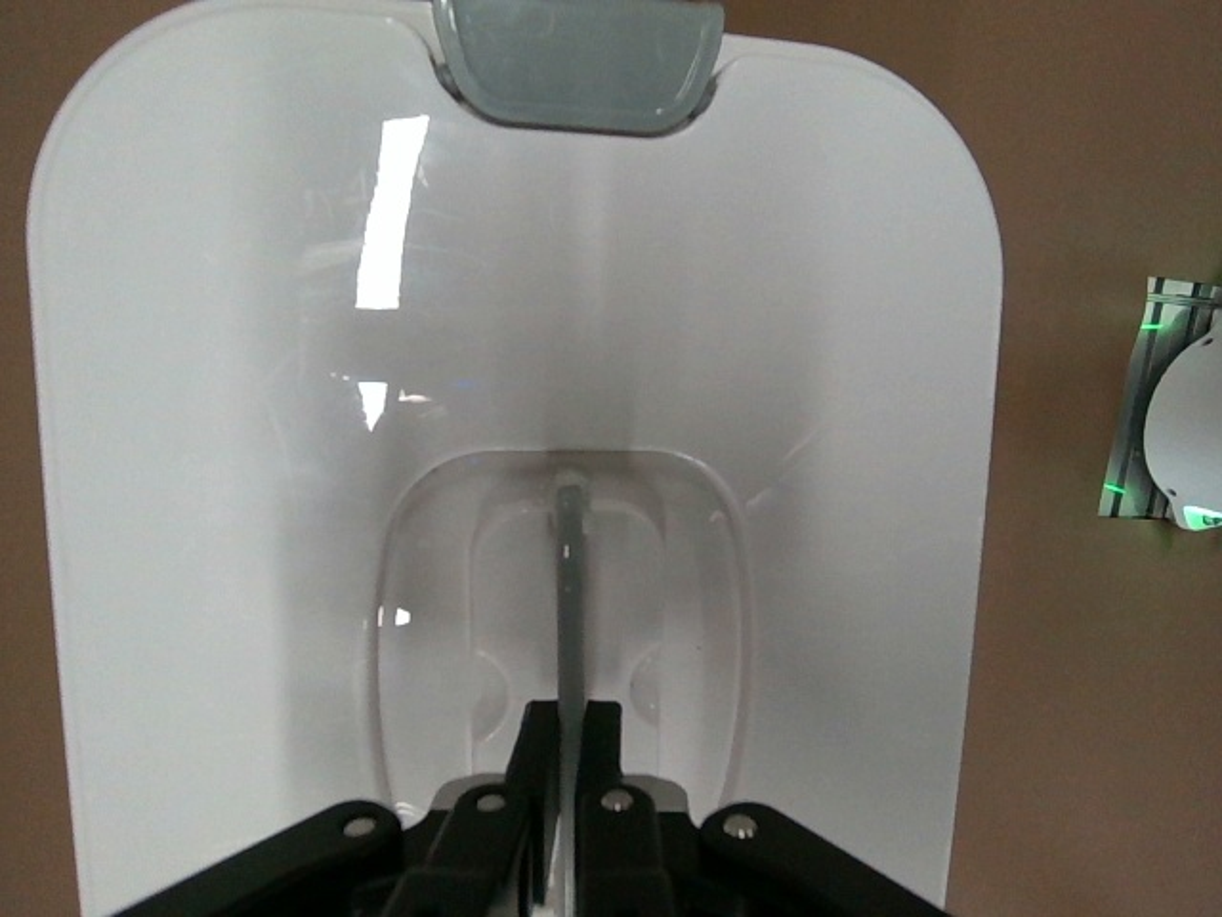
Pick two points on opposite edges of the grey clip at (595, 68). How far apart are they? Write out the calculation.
Physical span ≈ 6.4 cm
Edges: (436, 68), (713, 68)
Span in the image = 713 − 436 = 277 px
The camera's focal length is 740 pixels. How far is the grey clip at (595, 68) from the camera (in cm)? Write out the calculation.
Distance = focal length × physical span ÷ span in the image = 740 × 6.4 ÷ 277 = 17.1 cm
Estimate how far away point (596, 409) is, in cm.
18.5
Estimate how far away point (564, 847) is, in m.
0.134
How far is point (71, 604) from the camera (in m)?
0.164
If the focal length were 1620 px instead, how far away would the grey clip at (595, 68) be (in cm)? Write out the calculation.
Distance = focal length × physical span ÷ span in the image = 1620 × 6.4 ÷ 277 = 37.4 cm
